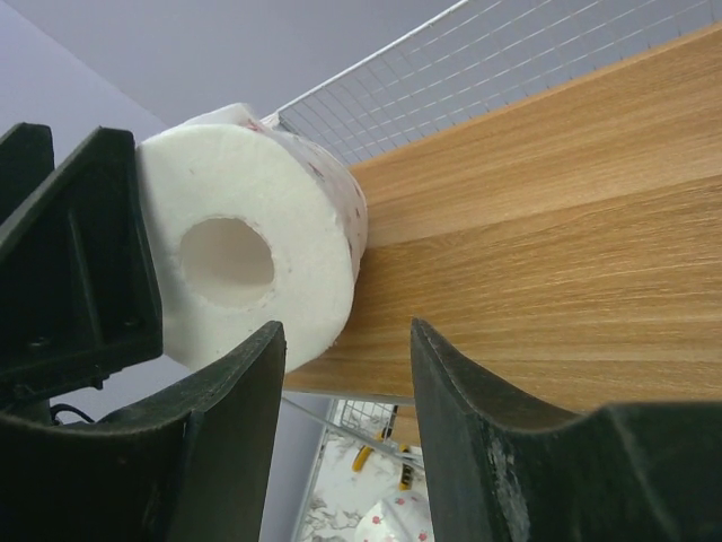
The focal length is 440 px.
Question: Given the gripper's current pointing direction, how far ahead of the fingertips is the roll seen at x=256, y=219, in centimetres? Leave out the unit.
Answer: 5.1

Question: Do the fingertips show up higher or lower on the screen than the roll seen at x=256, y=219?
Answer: lower

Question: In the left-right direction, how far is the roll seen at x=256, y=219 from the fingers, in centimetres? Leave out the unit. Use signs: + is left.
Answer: 3.7

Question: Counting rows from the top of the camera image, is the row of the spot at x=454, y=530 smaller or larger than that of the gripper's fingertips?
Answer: larger

